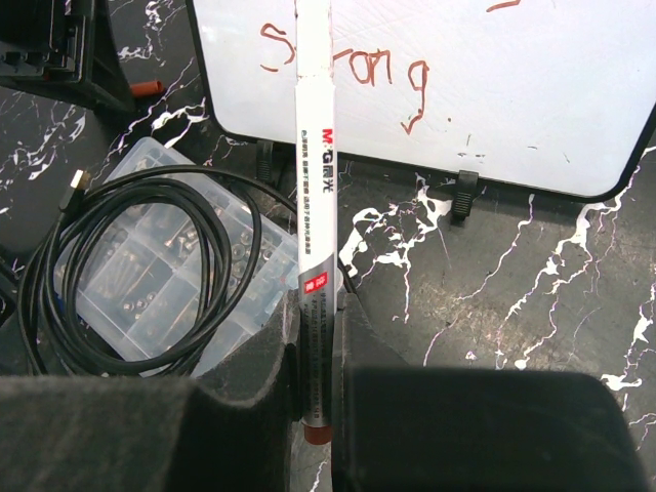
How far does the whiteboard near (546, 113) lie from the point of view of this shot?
Approx. 25.9 centimeters
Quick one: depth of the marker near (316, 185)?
Approx. 10.8 centimeters
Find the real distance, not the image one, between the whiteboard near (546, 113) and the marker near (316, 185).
Approx. 21.2 centimeters
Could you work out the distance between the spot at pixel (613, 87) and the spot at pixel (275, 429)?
Approx. 26.6 centimeters
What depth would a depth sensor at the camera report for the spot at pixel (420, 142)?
Approx. 30.1 centimeters
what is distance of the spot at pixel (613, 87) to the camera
Approx. 23.7 centimeters
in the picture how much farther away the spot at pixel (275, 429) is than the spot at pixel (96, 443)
Approx. 3.2 centimeters
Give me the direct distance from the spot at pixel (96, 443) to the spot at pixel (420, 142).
Approx. 29.4 centimeters
